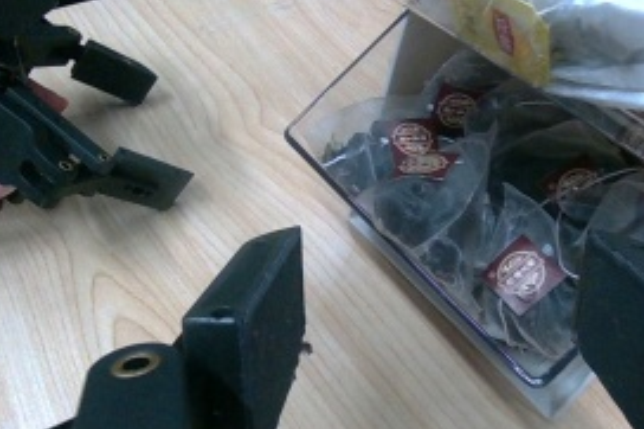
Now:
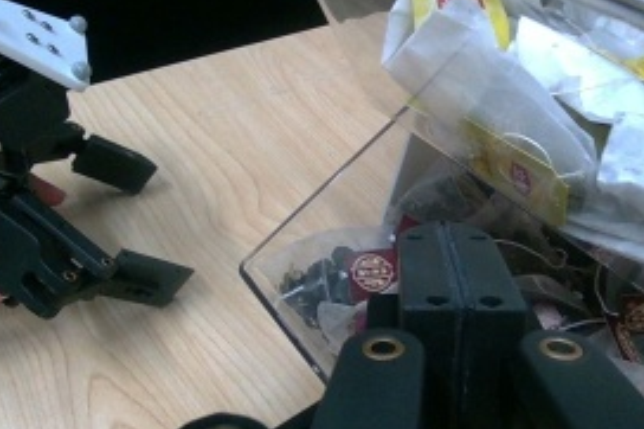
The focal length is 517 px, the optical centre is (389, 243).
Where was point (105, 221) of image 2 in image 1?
[106, 130]
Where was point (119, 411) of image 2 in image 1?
[121, 306]
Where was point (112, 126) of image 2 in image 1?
[112, 39]
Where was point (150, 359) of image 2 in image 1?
[151, 259]
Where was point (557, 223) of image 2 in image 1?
[542, 83]
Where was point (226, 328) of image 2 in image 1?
[225, 232]
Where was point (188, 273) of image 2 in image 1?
[187, 176]
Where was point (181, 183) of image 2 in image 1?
[182, 96]
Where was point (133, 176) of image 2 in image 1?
[133, 85]
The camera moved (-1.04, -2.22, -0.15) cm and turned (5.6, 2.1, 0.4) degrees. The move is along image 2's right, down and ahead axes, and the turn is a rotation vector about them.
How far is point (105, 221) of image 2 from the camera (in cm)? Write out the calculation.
In image 1: (106, 130)
Lens distortion: small
With the camera's turn undone = (106, 130) rotated by (-5.6, -2.1, -0.4) degrees = (85, 182)
Shift in y = 182 - 221 = -39 px
Pixels from centre = 182 - 243 = -61 px
Depth = (focal length × move down - pixels from centre × move ahead) / shift = (517 × (-2.22) - (-61) × (-0.15)) / (-39) = (-1147.74 - 9.15) / (-39) = -1156.89 / (-39) = 29.7 cm
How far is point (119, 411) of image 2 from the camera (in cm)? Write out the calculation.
In image 1: (121, 306)
Lens distortion: small
With the camera's turn undone = (121, 306) rotated by (-5.6, -2.1, -0.4) degrees = (92, 362)
Shift in y = 362 - 411 = -49 px
Pixels from centre = 362 - 243 = 119 px
Depth = (focal length × move down - pixels from centre × move ahead) / shift = (517 × (-2.22) - 119 × (-0.15)) / (-49) = (-1147.74 - (-17.85)) / (-49) = -1129.89 / (-49) = 23.1 cm
